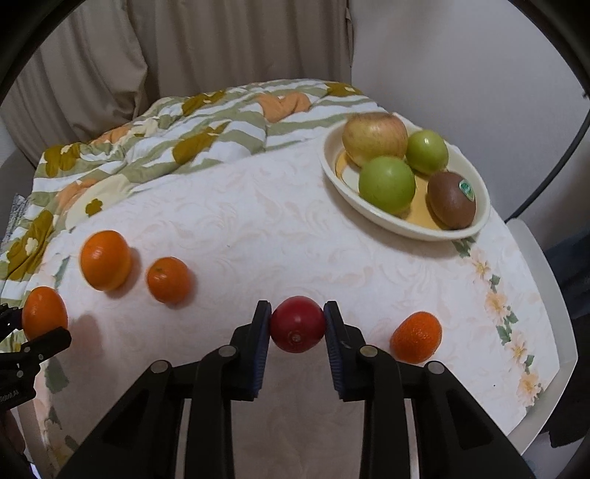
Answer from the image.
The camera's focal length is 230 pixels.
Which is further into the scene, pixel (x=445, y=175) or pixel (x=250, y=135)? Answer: Between pixel (x=445, y=175) and pixel (x=250, y=135), the object deeper in the scene is pixel (x=250, y=135).
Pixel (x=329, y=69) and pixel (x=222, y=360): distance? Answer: The 3D distance between pixel (x=329, y=69) and pixel (x=222, y=360) comes to 1.542 m.
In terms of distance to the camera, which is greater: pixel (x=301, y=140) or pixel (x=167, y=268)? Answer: Between pixel (x=301, y=140) and pixel (x=167, y=268), the one lying at greater depth is pixel (x=301, y=140).
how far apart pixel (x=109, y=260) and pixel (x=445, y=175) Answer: distance from pixel (x=109, y=260) to pixel (x=445, y=175) is roughly 0.314 m
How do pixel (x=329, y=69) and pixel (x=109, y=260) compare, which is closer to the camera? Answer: Of the two, pixel (x=329, y=69) and pixel (x=109, y=260), the one nearest the camera is pixel (x=109, y=260).
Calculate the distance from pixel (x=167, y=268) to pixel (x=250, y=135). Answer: distance from pixel (x=167, y=268) to pixel (x=250, y=135) is roughly 0.522 m
